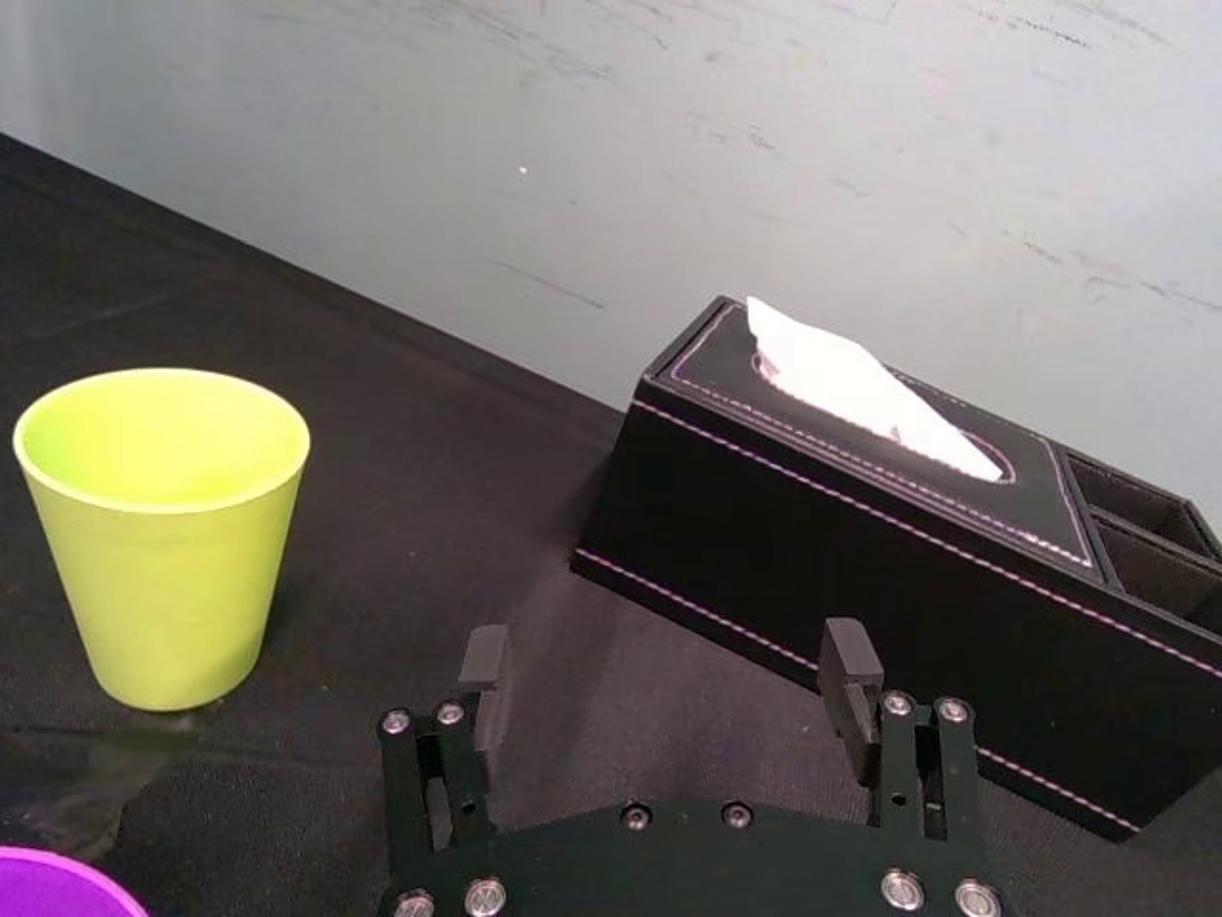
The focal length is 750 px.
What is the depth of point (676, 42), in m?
0.58
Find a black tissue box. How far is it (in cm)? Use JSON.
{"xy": [1051, 597], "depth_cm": 24.7}
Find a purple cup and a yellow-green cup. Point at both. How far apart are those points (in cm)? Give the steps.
Purple cup: pixel (44, 883), depth ≈ 10.9 cm
Yellow-green cup: pixel (163, 472), depth ≈ 21.5 cm
Offset in the image plane ≈ 7.6 cm
Depth offset = 21.5 − 10.9 = 10.6 cm
Straight-line distance = √(offset in the image plane² + depth offset²) = √(7.6² + 10.6²) = 13.0 cm
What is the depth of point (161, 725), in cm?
20.9
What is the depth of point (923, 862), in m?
0.11
